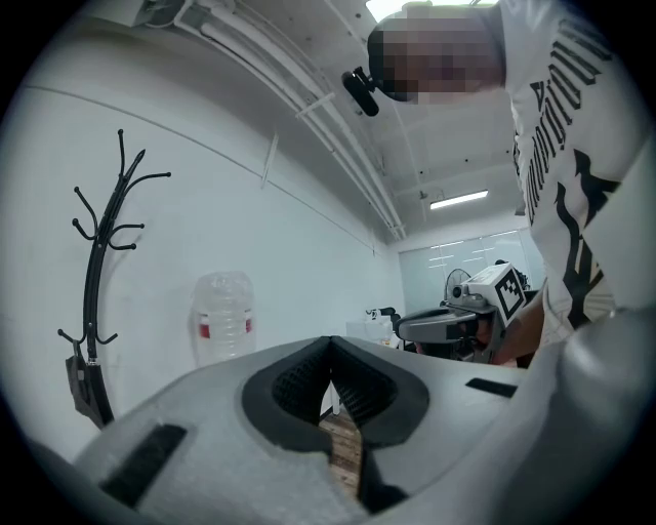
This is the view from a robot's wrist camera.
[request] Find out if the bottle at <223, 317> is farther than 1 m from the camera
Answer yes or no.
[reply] no
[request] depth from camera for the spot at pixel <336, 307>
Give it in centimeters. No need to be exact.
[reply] The depth is 163 cm.
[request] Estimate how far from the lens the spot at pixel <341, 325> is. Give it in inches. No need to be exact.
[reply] 65 in from the camera.
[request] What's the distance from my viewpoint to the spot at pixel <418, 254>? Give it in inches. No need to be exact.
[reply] Looks like 133 in.
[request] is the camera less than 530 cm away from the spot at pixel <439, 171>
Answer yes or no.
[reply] yes
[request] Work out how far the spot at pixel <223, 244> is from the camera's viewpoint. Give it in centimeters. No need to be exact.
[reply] 82 cm.
